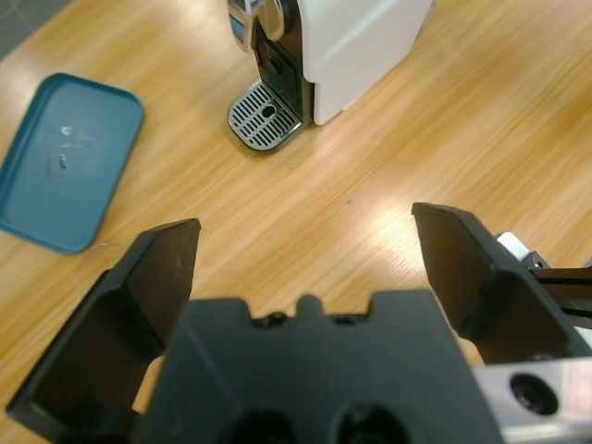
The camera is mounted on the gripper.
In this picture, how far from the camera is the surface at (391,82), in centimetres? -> Approximately 39.2 cm
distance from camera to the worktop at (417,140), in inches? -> Approximately 15.1 in
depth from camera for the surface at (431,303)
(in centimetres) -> Approximately 5.5 cm
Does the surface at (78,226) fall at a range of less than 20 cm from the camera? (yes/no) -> No
